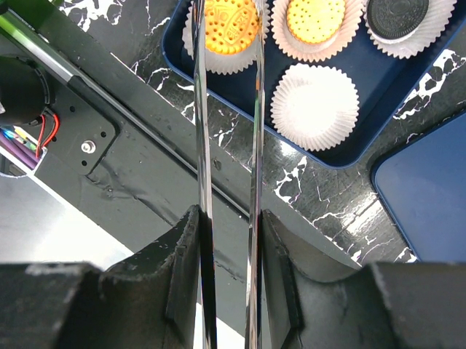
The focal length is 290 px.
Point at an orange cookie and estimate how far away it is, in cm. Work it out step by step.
Pixel: (314, 19)
Endpoints: (287, 21), (342, 21)
Apparent size = 342 - 287 = 55 px
Actual size: about 4.6 cm
Distance from the camera = focal length * actual size / apparent size = 290 * 4.6 / 55 = 24.3 cm
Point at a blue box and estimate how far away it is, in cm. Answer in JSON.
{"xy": [384, 79], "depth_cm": 25.9}
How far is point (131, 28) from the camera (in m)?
0.272
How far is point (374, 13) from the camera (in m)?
0.236
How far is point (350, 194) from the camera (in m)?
0.292
